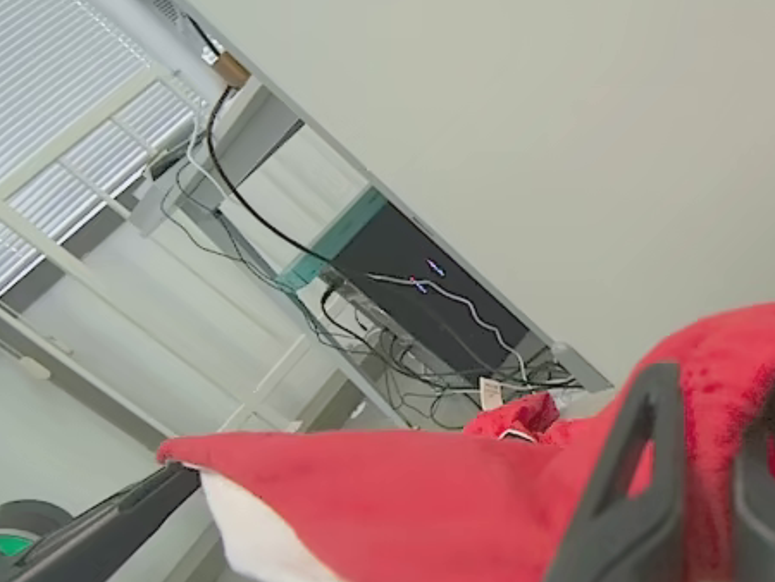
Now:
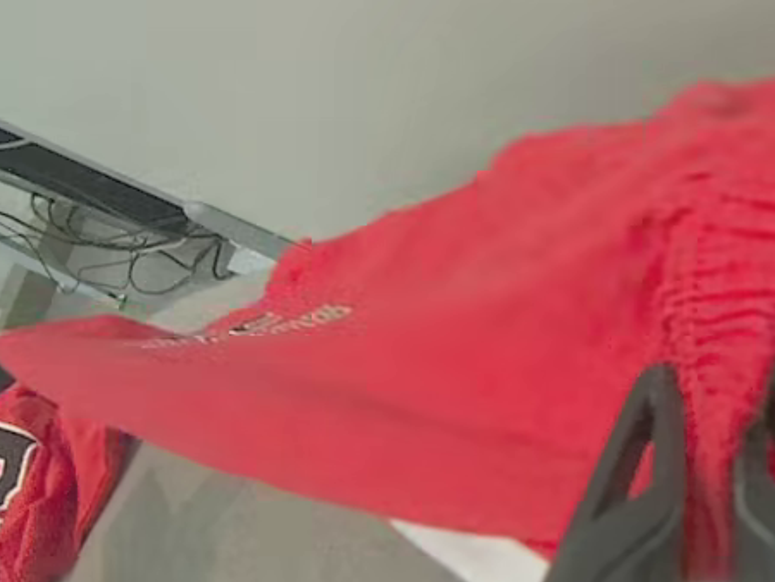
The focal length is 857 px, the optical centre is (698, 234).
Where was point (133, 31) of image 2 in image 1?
[597, 201]
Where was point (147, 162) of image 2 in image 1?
[532, 306]
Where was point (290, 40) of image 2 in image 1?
[712, 224]
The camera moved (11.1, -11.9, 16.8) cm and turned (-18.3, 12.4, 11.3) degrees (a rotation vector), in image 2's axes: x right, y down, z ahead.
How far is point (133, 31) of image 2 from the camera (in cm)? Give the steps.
Same point in image 1: (597, 201)
Lens distortion: too large to triangulate
Depth by eye ≈ 67.1 cm
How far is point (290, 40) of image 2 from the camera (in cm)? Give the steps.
Same point in image 1: (712, 224)
Lens distortion: small
Without the rotation = (712, 224) rotated by (18.3, -12.4, -11.3) degrees = (488, -47)
Parallax in x = 488 - 290 = 198 px
Pixels from centre = 488 - 698 = -210 px
Depth = (focal length * move right - pixels from centre * move ahead) / parallax = (857 * 11.1 - (-210) * 16.8) / 198 = (9512.7 - (-3528)) / 198 = 13040.7 / 198 = 65.9 cm
